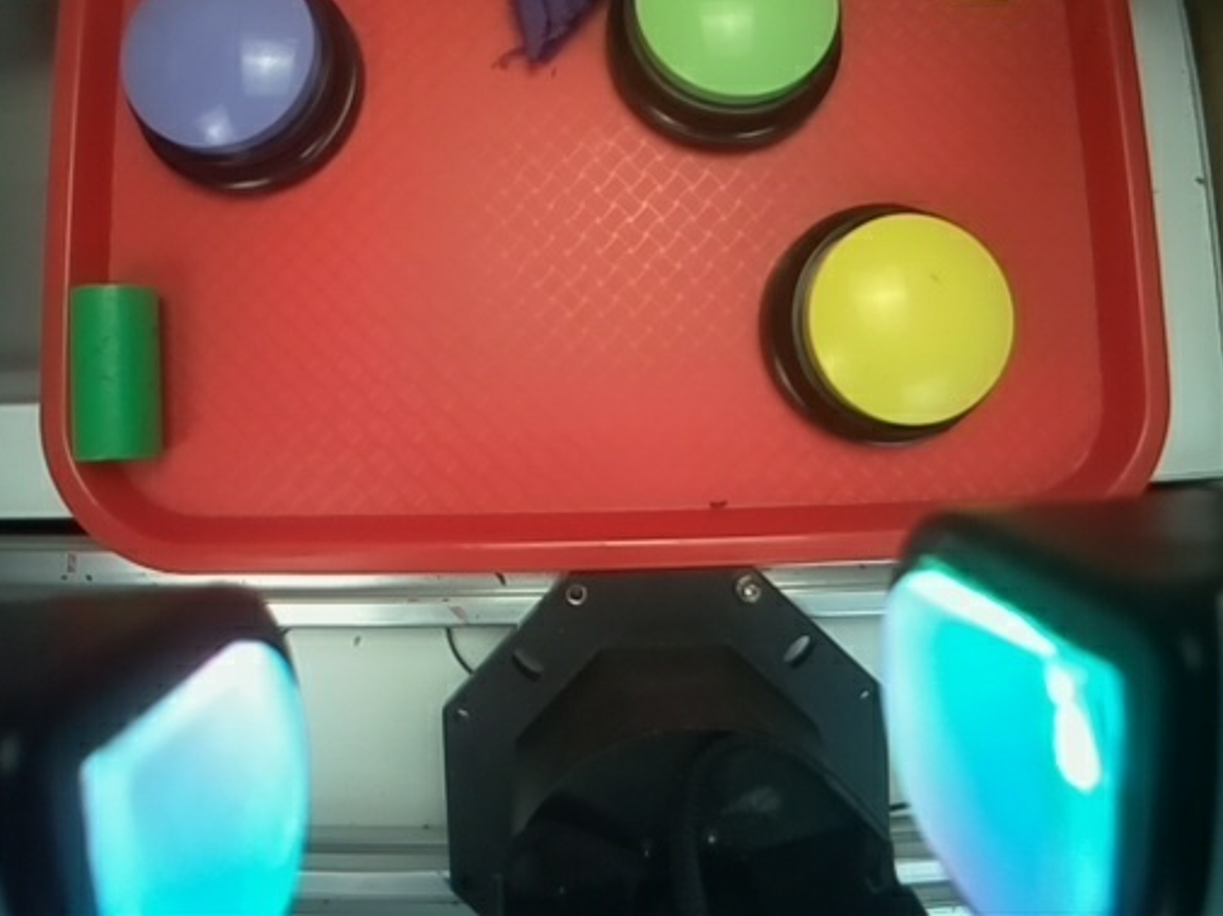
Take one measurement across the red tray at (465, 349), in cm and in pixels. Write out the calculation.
True size ≈ 40.3 cm
Edges: (51, 172), (1146, 172)
Apparent size = 1146 - 51 = 1095 px
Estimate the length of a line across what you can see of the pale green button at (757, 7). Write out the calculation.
True size ≈ 6.9 cm
Edges: (636, 7), (837, 7)
Apparent size = 837 - 636 = 201 px
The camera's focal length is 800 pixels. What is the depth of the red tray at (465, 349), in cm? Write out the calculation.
Depth = focal length · true size / apparent size = 800 · 40.3 / 1095 = 29.4 cm
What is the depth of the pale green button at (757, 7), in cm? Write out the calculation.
Depth = focal length · true size / apparent size = 800 · 6.9 / 201 = 27.5 cm
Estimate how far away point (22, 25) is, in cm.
29.8
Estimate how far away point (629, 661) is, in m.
0.26
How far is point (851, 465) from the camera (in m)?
0.29
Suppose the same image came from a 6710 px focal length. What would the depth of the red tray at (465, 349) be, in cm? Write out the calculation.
Depth = focal length · true size / apparent size = 6710 · 40.3 / 1095 = 247.0 cm
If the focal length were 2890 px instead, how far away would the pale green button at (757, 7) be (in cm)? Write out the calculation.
Depth = focal length · true size / apparent size = 2890 · 6.9 / 201 = 99.2 cm
